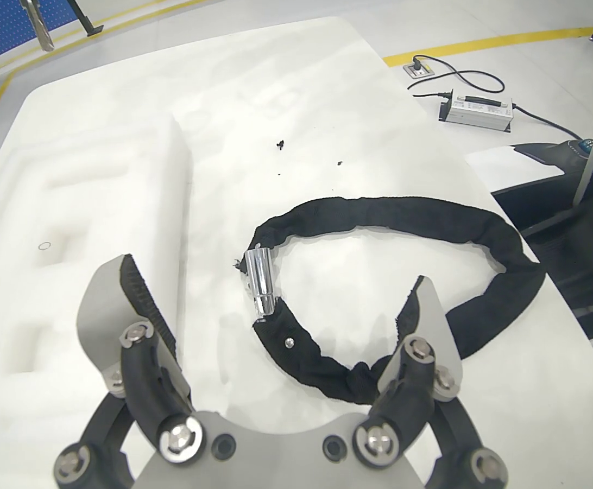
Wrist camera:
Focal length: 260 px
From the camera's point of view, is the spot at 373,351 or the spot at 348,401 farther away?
The spot at 373,351 is deeper.

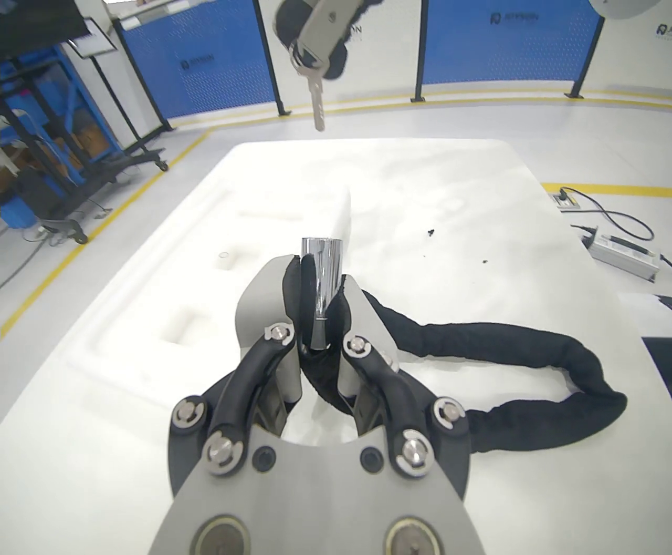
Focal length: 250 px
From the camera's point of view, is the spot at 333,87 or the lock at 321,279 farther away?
The spot at 333,87 is deeper.

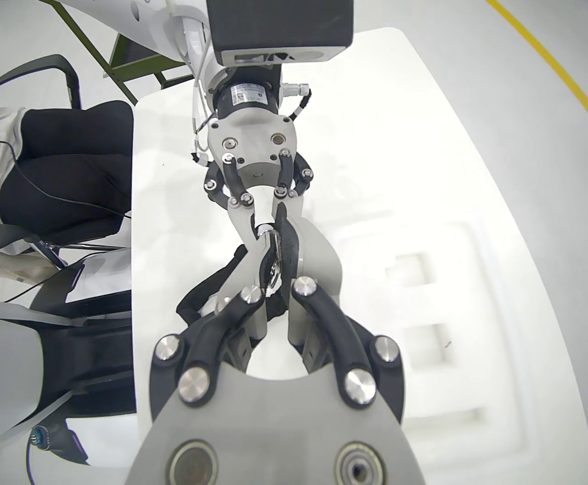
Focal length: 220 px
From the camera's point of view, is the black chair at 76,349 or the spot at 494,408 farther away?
The black chair at 76,349 is deeper.

